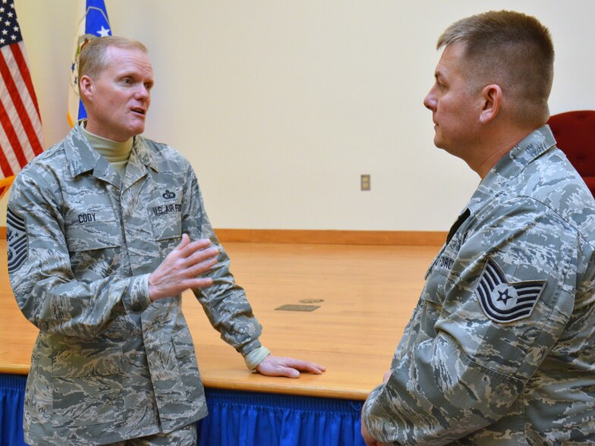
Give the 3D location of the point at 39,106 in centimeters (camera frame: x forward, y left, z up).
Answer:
(652, 249, 112)

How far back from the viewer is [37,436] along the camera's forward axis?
1.71 m

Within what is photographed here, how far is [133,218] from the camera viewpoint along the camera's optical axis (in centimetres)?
176

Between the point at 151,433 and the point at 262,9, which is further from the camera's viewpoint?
the point at 262,9

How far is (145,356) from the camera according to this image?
176 cm

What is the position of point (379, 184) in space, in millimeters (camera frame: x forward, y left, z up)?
(5610, -679, 319)

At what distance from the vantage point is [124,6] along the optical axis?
615cm

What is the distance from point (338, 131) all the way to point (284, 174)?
61 centimetres

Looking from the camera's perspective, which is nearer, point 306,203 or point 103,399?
point 103,399

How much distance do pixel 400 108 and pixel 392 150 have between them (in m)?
0.35

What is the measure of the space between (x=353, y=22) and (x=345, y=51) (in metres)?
0.24

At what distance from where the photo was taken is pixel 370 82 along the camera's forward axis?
18.2 ft

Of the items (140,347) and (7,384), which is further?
(7,384)

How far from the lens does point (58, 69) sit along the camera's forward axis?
6.43 metres

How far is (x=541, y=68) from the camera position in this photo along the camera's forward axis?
1.07 metres

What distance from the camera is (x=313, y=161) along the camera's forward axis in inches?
228

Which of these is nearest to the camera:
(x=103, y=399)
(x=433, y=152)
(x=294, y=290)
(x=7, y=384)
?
(x=103, y=399)

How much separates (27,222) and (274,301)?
1.85 metres

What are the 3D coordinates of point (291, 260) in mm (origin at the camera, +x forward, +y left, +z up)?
(4824, 46, -269)

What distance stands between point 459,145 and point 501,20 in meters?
0.21

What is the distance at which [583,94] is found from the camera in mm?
5010

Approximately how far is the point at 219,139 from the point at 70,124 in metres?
1.44

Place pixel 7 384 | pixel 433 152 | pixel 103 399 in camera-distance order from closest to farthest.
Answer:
1. pixel 103 399
2. pixel 7 384
3. pixel 433 152
